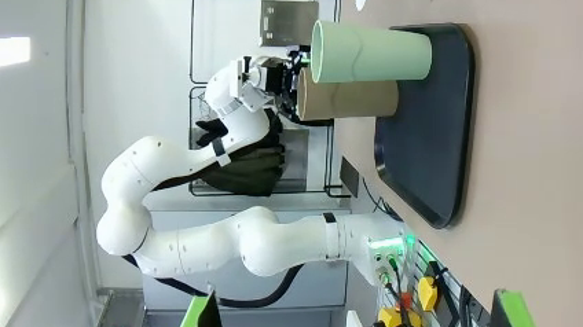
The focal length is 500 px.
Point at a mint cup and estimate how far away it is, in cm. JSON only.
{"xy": [348, 54], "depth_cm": 63.3}
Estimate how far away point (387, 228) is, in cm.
115.9
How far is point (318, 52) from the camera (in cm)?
68.8
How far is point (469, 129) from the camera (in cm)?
57.3
